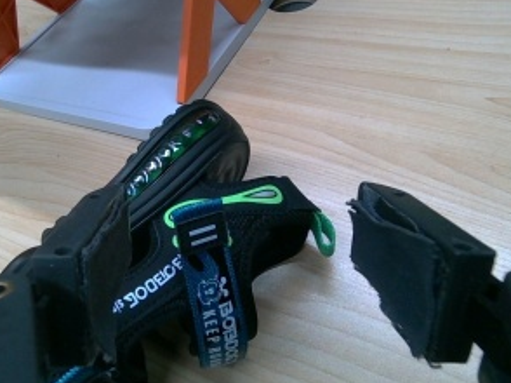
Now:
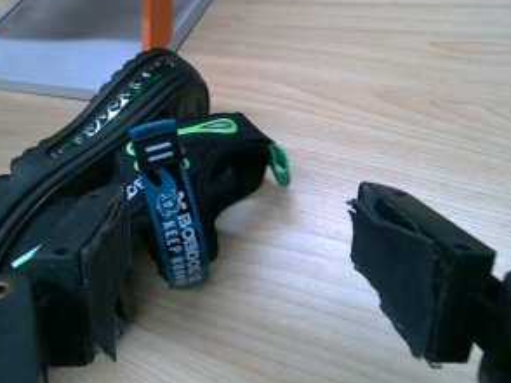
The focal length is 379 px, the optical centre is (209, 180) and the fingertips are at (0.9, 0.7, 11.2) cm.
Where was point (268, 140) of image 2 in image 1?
[314, 208]
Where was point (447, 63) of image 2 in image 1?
[508, 123]
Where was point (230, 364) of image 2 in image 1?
out of view
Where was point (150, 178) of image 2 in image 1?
[191, 262]
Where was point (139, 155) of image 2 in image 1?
[182, 238]
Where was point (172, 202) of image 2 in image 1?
[214, 289]
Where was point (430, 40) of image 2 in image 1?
[487, 95]
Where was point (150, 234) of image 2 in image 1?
[189, 321]
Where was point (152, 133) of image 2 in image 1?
[197, 215]
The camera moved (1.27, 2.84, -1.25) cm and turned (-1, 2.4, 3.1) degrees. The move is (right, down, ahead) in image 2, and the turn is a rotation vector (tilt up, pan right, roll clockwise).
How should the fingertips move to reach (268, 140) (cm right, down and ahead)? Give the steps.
Same point in image 1: (314, 208)
Lens distortion: small
Without the rotation = (314, 208) rotated by (1, -2.4, -3.1) degrees = (298, 196)
Disparity in y = 196 - 140 = 56 px
Pixels from centre = 196 - 180 = 16 px
Depth = (focal length * move down - pixels from centre * move ahead) / disparity = (379 * 2.84 - 16 * (-1.25)) / 56 = (1076.36 - (-20)) / 56 = 1096.36 / 56 = 19.6 cm
Right of the camera = (x - centre x) * depth / focal length = (268 - 209) * 19.6 / 379 = 3.1 cm
Down from the camera = (y - centre y) * depth / focal length = (140 - 180) * 19.6 / 379 = -2.1 cm
From the fingertips = (right, down, depth) - fingertips = (3.1, -2.1, 19.6) - (0.9, 0.7, 11.2) = (2.2, -2.8, 8.4) cm
Between the fingers? no
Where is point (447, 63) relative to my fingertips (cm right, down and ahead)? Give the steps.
Same point in image 1: (508, 123)
Lens distortion: small
Without the rotation = (508, 123) rotated by (1, -2.4, -3.1) degrees = (480, 103)
Disparity in y = 103 - 63 = 40 px
Pixels from centre = 103 - 180 = -77 px
Depth = (focal length * move down - pixels from centre * move ahead) / disparity = (379 * 2.84 - (-77) * (-1.25)) / 40 = (1076.36 - 96.25) / 40 = 980.11 / 40 = 24.5 cm
Right of the camera ~ 15.5 cm
Down from the camera ~ -7.7 cm
From the fingertips = (right, down, depth) - fingertips = (15.5, -7.7, 24.5) - (0.9, 0.7, 11.2) = (14.6, -8.4, 13.3) cm
Between the fingers? no
